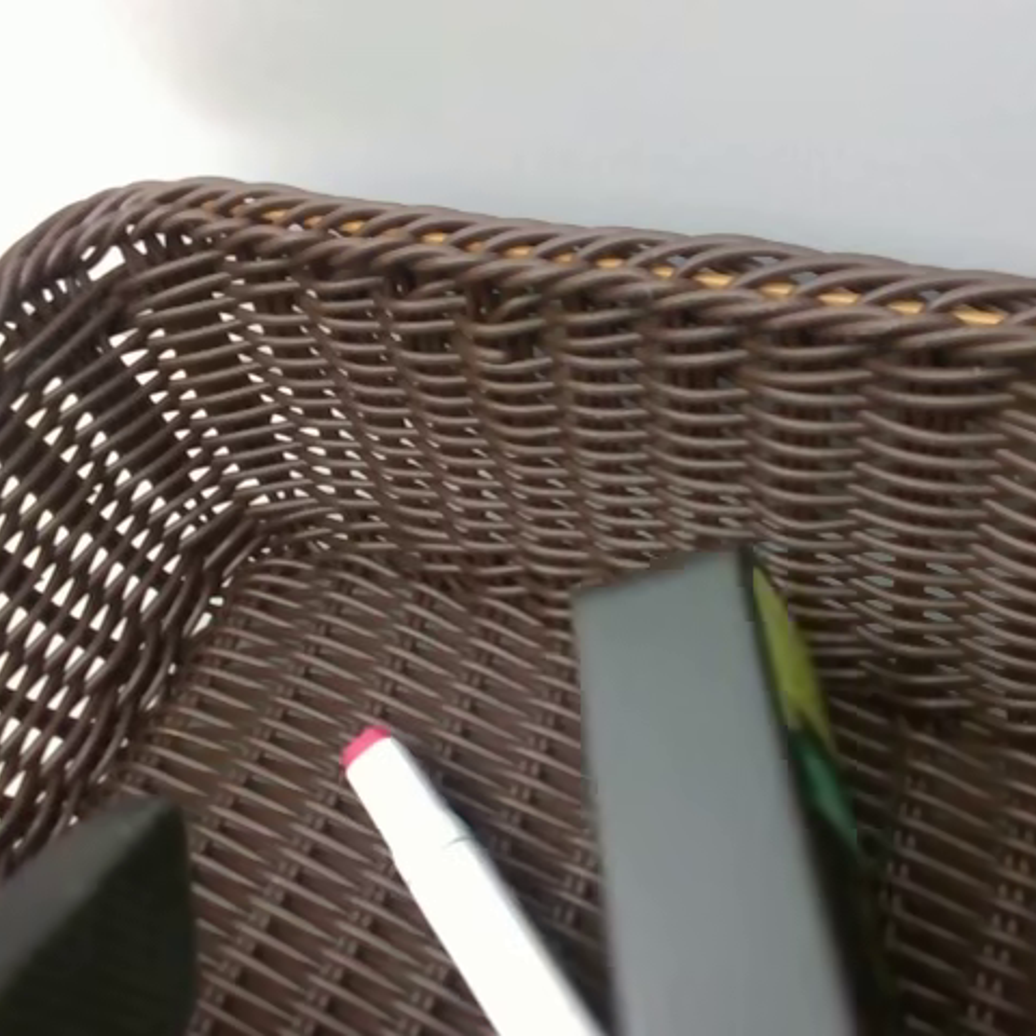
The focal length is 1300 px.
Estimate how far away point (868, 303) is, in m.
0.216
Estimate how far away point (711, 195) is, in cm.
23.9
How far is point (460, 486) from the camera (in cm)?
28.8
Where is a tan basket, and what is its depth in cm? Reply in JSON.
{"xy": [266, 469], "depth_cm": 31.2}
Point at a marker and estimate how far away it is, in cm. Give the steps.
Pixel: (467, 905)
Endpoints: (425, 919), (496, 873)
Span in pixels = sqrt((496 - 425)**2 + (919 - 873)**2) = 85 px
Actual span ~ 1.7 cm
Distance = focal length * actual span / span in pixels = 1300 * 1.7 / 85 = 26.0 cm
